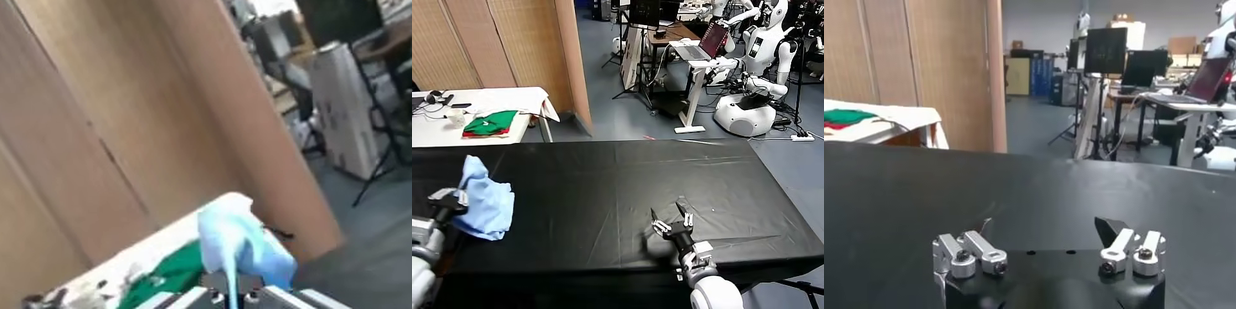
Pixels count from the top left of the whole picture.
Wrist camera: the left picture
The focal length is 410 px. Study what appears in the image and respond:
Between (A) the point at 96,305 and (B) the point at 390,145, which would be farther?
(B) the point at 390,145

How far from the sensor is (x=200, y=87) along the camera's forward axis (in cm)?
184.4

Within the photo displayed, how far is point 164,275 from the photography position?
2.490ft

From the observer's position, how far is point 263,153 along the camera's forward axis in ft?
5.596

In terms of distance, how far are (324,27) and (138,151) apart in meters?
1.189

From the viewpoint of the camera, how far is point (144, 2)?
1744mm

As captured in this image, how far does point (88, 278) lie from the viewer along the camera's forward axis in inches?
45.88

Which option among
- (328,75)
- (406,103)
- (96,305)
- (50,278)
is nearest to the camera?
(96,305)

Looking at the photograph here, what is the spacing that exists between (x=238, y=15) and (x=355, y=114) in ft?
5.631

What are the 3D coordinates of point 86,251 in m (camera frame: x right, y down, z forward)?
(-0.598, 0.484, 2.018)

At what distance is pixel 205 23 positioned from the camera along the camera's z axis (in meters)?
1.485

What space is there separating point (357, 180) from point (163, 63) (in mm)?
1613

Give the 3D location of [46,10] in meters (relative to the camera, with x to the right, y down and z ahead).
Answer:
(-0.594, -0.534, 1.568)

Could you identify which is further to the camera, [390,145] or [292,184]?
[390,145]

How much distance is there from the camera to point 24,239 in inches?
75.62

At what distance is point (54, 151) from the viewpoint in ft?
5.902

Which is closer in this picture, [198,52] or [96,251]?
[198,52]

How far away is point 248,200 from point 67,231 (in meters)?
1.185

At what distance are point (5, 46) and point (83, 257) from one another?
103.7 centimetres

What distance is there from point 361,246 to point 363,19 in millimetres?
1770

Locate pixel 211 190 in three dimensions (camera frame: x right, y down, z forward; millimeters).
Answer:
(27, 170, 1901)

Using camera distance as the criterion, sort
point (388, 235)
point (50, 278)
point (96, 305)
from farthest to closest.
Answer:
1. point (50, 278)
2. point (96, 305)
3. point (388, 235)

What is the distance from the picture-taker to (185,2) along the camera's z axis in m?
1.511
